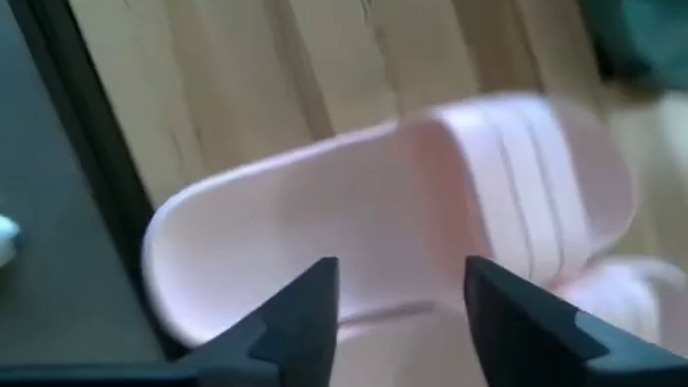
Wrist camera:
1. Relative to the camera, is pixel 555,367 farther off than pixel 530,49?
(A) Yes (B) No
(B)
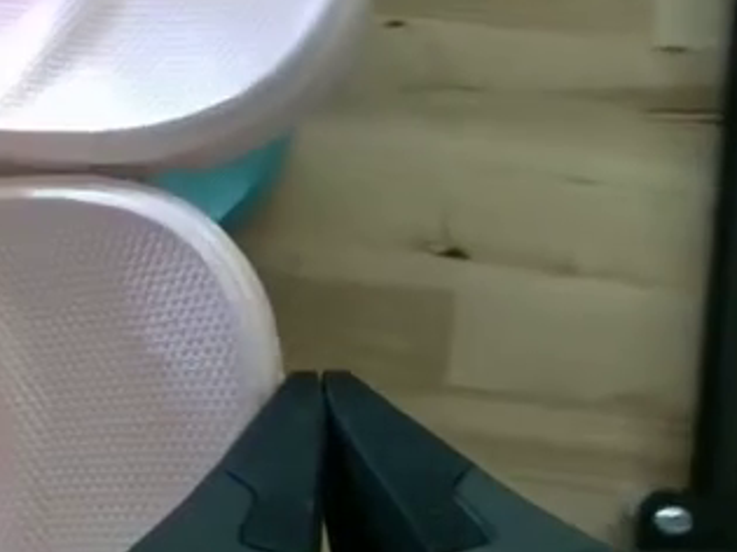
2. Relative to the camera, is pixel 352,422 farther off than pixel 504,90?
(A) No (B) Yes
(A)
